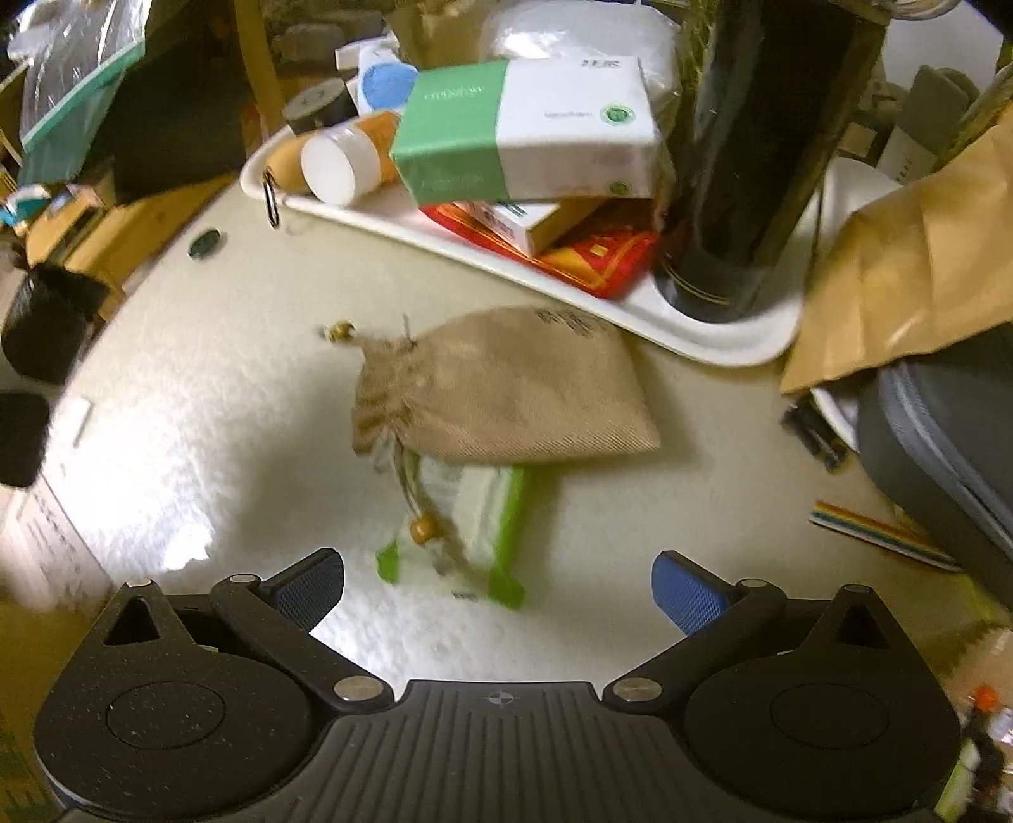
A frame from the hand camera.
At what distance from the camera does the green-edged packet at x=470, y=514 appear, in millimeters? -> ~192 mm
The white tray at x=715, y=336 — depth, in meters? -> ~0.234 m
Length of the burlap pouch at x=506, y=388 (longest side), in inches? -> ~5.0 in
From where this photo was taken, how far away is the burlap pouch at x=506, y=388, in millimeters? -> ~203 mm
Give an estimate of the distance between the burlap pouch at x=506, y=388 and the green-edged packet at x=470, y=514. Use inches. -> ~2.2 in
